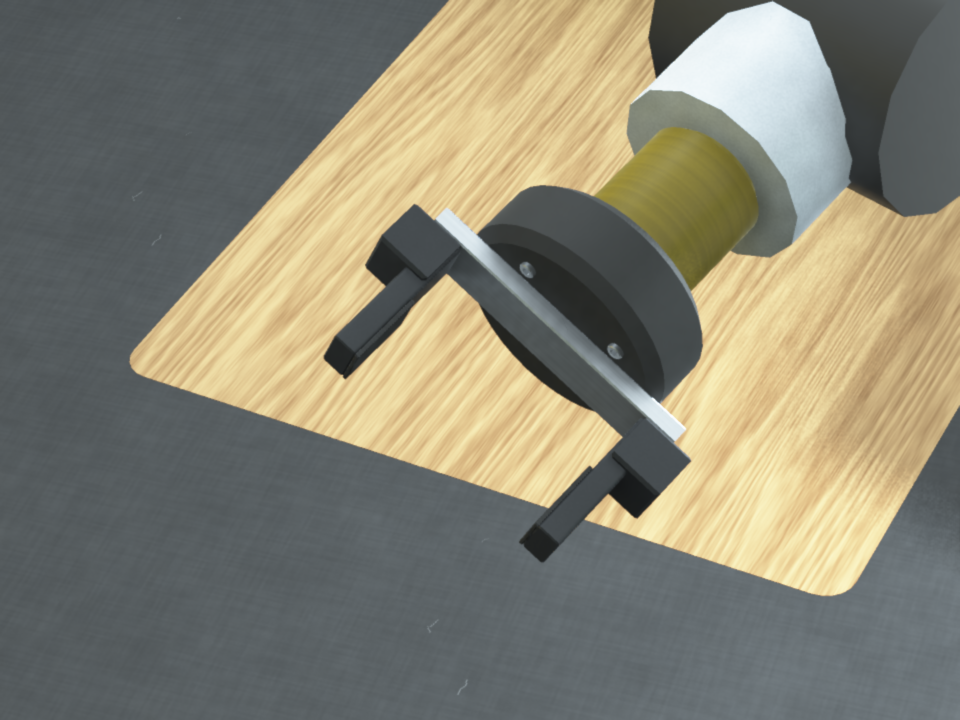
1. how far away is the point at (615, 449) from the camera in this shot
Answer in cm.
around 87 cm
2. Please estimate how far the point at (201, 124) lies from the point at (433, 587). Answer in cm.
around 37 cm
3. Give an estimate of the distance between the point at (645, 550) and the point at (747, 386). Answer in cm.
around 12 cm
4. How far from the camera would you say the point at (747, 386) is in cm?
around 143 cm
